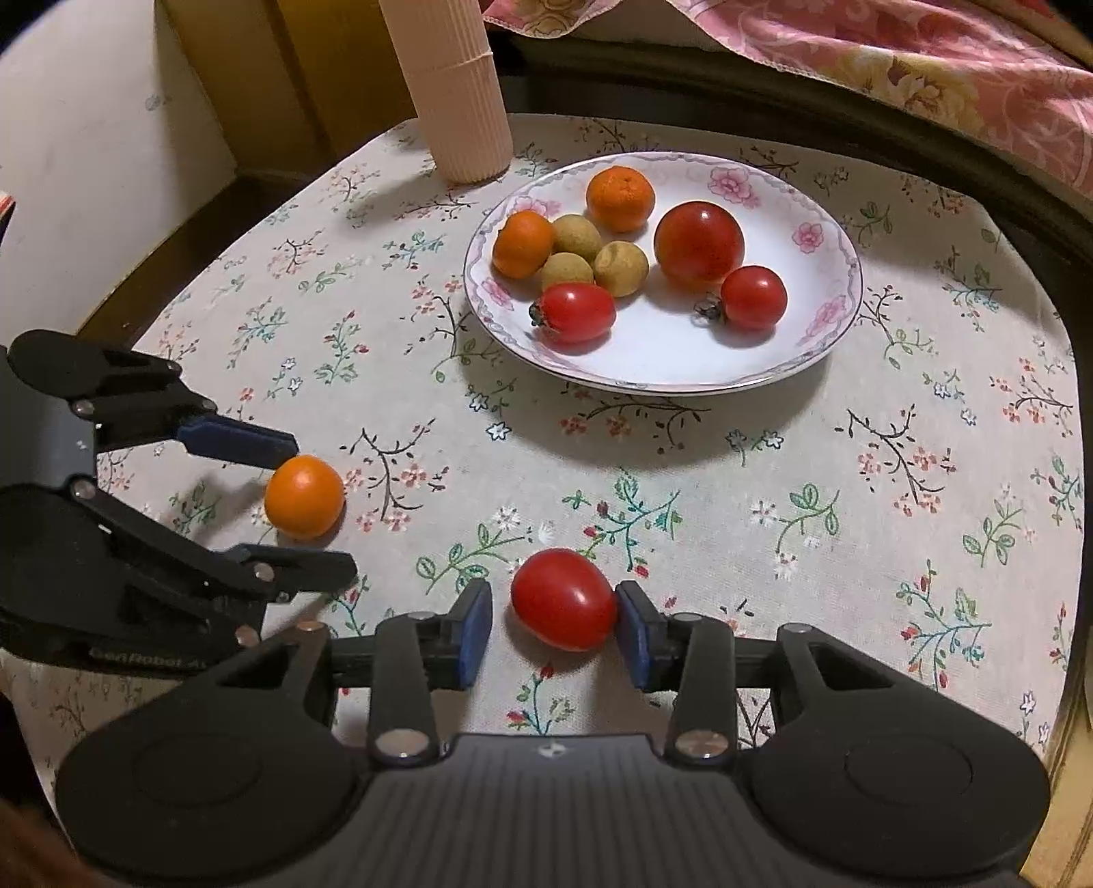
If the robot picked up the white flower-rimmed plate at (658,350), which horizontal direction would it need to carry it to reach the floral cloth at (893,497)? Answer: right
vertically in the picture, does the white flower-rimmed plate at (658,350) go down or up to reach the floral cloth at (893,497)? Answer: down
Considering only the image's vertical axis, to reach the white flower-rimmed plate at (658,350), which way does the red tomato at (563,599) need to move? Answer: up
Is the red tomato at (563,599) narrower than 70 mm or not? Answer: yes
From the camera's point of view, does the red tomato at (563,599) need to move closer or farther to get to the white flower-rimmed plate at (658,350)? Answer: farther
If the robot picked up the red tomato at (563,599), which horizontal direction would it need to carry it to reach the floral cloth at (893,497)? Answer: right
